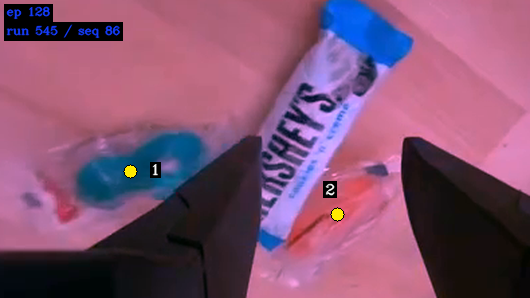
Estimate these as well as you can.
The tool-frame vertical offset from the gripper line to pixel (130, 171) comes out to 22mm down.
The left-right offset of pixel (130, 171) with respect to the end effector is 69mm to the left.
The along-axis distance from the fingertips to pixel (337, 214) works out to 55mm.
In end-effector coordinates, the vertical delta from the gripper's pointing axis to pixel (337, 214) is 55mm down.
